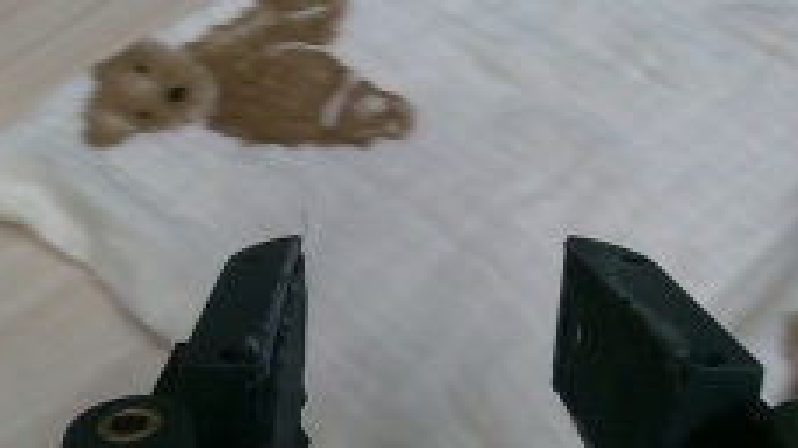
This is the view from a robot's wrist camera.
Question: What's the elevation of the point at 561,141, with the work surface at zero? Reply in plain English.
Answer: Measured up from the work surface, the point at 561,141 is at 0.0 cm.

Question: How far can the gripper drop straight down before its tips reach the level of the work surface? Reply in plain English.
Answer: The tool tip's height over the work surface is 4.9 cm.

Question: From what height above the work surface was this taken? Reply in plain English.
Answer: The camera is 15.0 cm above the work surface.

